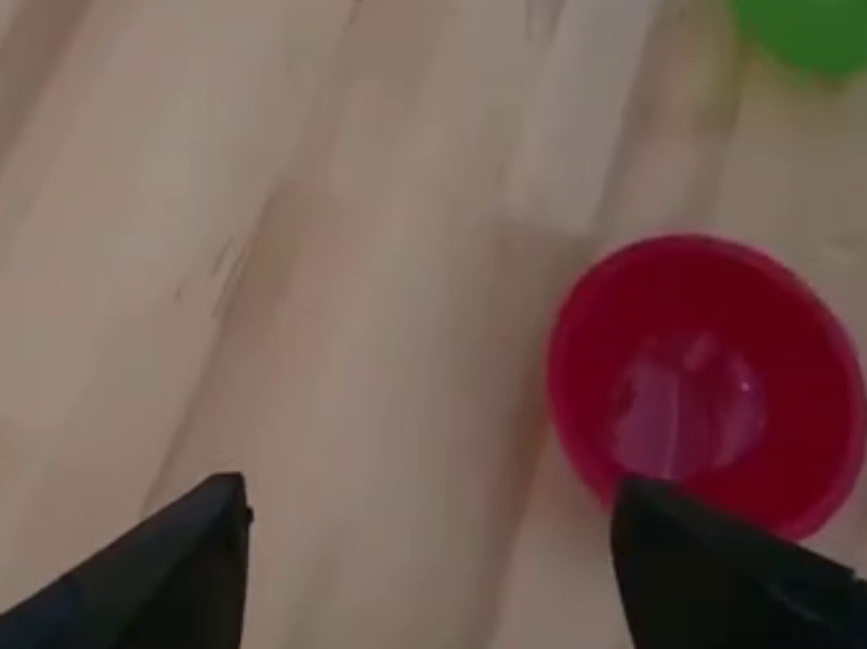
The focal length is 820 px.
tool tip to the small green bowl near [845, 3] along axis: 12.4 in.
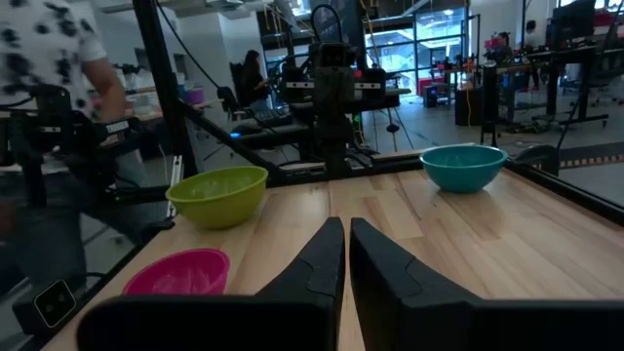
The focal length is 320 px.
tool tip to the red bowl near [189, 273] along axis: 9.6 in.
